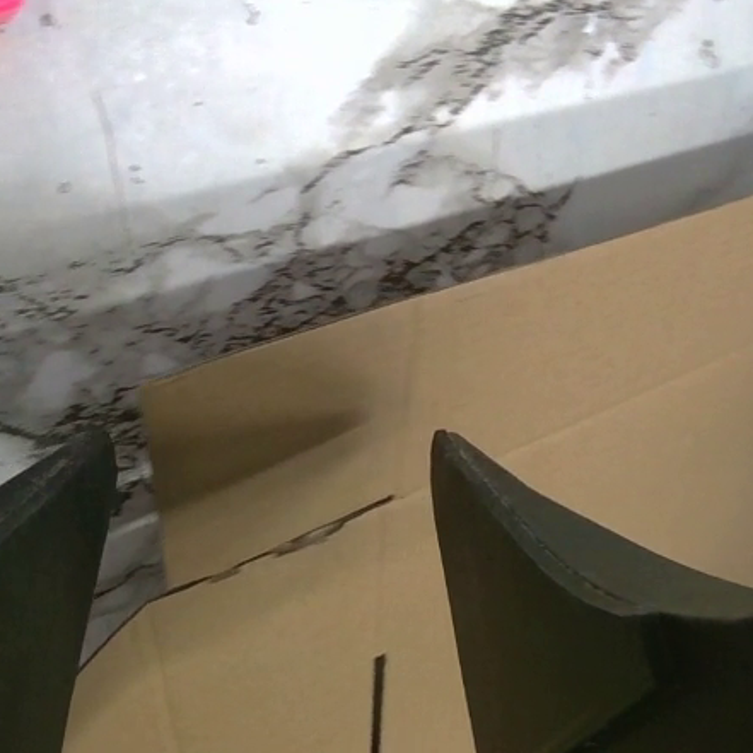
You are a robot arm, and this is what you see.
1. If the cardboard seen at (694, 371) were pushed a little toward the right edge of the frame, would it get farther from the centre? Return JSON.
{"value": "yes"}
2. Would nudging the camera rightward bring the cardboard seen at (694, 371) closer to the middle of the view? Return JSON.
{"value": "yes"}
